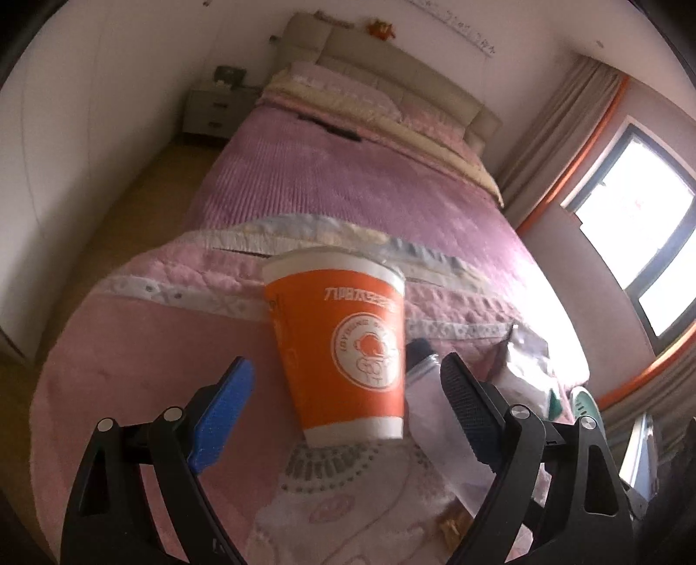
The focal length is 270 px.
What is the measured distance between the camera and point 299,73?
112.4 centimetres

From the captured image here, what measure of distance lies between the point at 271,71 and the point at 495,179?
2.305 m

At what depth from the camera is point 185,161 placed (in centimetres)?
132.5

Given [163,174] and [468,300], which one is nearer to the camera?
[468,300]

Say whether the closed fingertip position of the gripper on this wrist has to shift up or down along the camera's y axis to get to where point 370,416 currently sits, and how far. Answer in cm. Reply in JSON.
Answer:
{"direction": "down", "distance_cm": 2.6}

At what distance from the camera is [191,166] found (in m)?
1.316

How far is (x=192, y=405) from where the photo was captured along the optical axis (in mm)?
70

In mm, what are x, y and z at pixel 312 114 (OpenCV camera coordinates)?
(-179, -855, 1112)

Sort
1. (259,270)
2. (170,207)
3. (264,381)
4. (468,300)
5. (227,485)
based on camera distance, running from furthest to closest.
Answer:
(170,207), (468,300), (259,270), (264,381), (227,485)

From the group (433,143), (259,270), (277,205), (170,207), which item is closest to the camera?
(259,270)

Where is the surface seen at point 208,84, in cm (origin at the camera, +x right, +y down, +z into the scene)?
(-101.4, -146.9, 130.2)

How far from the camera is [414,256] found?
0.319 metres

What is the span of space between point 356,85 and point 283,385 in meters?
1.710

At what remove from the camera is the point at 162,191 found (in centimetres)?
110.5

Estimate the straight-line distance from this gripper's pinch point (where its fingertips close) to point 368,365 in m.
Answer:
0.011

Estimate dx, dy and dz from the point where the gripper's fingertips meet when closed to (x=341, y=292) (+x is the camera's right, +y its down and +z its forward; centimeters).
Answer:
(-0.4, -3.3, 2.1)

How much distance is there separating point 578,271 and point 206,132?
2.961m

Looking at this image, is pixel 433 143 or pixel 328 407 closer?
pixel 328 407

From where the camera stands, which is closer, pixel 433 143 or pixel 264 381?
pixel 264 381

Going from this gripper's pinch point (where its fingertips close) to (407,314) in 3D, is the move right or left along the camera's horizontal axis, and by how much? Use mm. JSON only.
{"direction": "right", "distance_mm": 55}

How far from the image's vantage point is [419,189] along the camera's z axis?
1.092 meters

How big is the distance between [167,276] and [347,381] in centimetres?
14.5

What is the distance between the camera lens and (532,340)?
0.740 ft

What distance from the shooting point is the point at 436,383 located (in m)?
0.166

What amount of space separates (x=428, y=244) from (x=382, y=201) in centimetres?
20.6

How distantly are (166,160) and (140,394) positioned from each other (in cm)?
176.5

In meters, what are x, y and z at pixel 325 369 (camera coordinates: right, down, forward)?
(-0.012, 0.040, 0.128)
